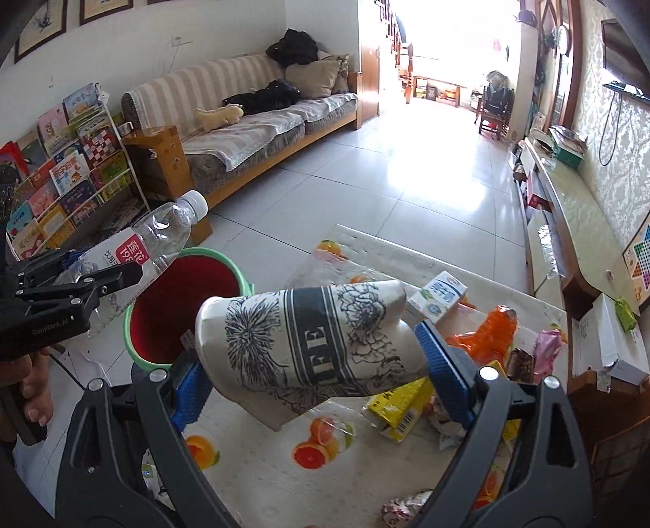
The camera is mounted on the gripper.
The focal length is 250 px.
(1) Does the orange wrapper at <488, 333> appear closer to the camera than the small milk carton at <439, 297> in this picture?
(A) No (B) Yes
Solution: B
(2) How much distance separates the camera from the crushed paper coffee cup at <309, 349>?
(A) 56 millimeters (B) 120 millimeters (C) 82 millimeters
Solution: C
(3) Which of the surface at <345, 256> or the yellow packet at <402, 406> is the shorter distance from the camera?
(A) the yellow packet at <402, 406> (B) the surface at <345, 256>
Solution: A
